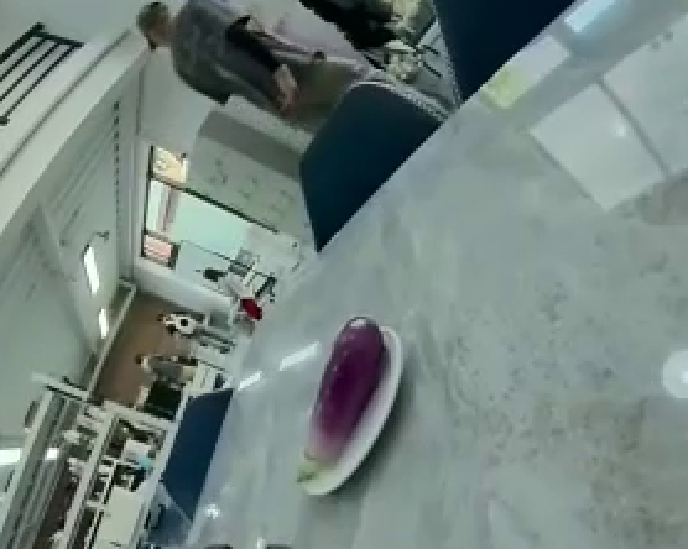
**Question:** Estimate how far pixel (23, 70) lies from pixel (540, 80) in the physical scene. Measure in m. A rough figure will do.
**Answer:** 4.3 metres or so.

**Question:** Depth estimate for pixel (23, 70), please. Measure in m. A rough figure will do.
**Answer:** Close to 2.7 metres.

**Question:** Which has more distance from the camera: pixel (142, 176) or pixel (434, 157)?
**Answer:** pixel (142, 176)

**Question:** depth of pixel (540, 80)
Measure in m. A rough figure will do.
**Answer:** Approximately 0.3 metres.

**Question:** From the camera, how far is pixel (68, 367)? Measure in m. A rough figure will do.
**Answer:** Depth: 4.1 metres.

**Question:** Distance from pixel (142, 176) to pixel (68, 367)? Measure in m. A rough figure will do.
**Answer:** Around 2.8 metres, point to point.

